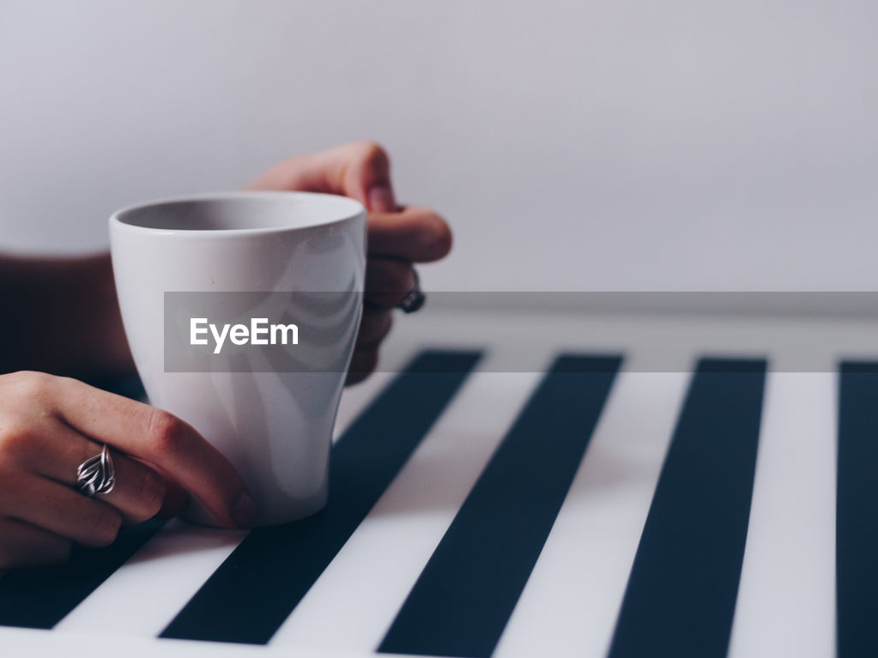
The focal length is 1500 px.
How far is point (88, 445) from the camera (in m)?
0.49
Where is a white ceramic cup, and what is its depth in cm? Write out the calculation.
Pixel: (247, 285)
Endpoints: (214, 196), (293, 518)
Span in the image = sqrt((293 - 214)**2 + (518 - 196)**2) = 332 px
Real span ~ 11.0 cm
Depth = focal length * real span / span in the image = 1500 * 11.0 / 332 = 49.7 cm
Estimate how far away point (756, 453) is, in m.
0.56
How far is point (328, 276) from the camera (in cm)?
48.7
